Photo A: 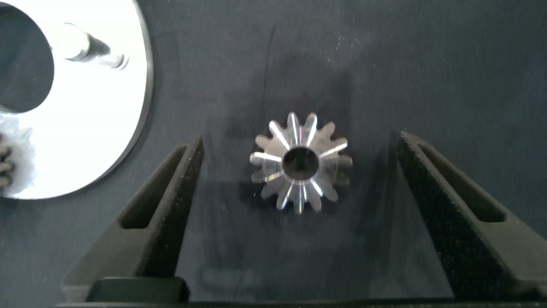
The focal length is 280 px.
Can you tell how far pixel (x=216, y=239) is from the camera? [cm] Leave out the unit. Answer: 15.2
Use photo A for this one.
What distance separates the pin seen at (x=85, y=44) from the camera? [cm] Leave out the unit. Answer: 10.5
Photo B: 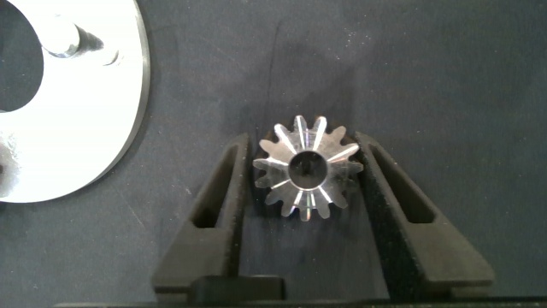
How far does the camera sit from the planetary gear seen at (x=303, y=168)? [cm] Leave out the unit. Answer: 11.0
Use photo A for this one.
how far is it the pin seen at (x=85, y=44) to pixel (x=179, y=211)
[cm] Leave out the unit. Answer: 7.4
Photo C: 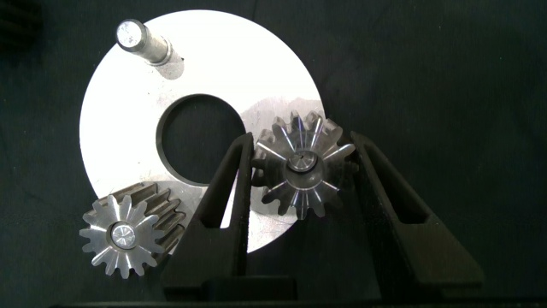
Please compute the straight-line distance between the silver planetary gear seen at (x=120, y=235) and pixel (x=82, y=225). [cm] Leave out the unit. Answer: 5.6
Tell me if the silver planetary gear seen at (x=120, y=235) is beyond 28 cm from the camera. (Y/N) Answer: N
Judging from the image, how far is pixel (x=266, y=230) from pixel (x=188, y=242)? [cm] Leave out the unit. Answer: 8.8
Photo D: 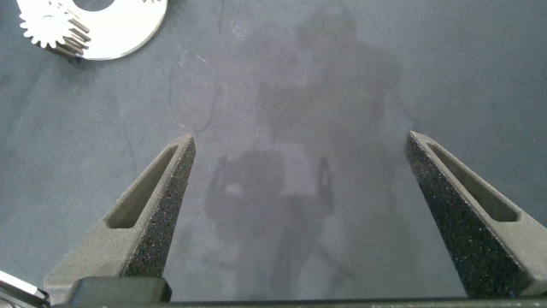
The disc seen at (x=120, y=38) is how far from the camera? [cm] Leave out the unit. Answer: 26.7
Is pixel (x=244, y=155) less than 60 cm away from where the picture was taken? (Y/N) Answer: Y
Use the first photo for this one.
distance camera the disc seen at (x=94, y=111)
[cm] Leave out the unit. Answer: 13.4
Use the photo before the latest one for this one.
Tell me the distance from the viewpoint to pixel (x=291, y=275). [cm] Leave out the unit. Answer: 16.7
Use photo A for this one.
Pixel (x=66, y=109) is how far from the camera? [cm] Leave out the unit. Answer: 13.5
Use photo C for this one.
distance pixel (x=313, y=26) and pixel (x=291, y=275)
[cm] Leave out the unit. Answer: 14.3
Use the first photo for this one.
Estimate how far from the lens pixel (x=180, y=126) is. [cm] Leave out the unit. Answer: 14.1
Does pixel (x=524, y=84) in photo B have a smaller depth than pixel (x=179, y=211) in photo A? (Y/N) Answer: N
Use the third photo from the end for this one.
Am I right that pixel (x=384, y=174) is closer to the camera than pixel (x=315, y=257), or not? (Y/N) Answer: Y
